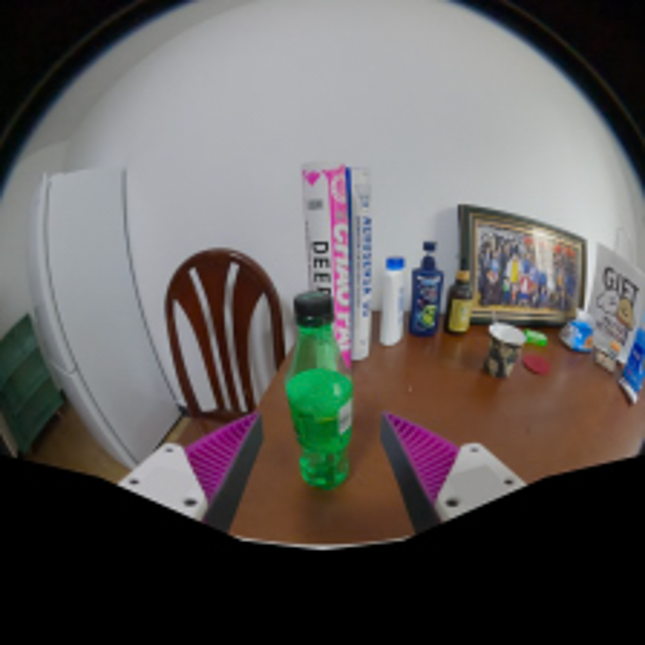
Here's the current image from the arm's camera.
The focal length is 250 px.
Input: How far into the scene is the small cup at (496, 361), counting from the camera (cm)? No need to be exact.
Output: 43 centimetres
Input: Not the length, the width: how wide is the green bottle at (318, 384) (cm)? No need to be exact.
Output: 6 centimetres
Input: Report the depth value at the dark blue bottle at (427, 280). (in cm) No need to be exact.
Output: 56 centimetres
Input: Would you say the green bottle at (318, 384) or the slim white bottle at (393, 277) is farther from the camera?
Output: the slim white bottle
Input: distance from the dark blue bottle at (427, 280) to the small cup at (496, 361) (cm)? No need to be exact.
Output: 25 centimetres
